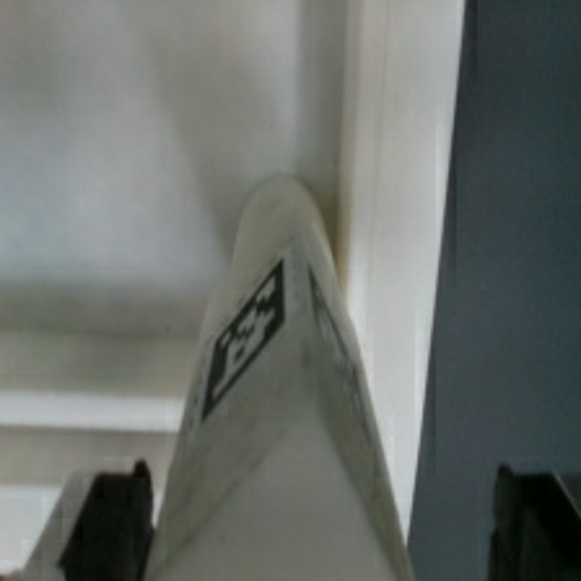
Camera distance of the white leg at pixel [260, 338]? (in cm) Somewhere near 8 cm.
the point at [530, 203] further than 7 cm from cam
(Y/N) Y
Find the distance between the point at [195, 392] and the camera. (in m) 0.08 m or so.
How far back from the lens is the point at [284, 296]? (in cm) About 8 cm from the camera.
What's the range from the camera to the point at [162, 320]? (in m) Roughly 0.15 m.
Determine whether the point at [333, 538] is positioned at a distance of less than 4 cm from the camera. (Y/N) N
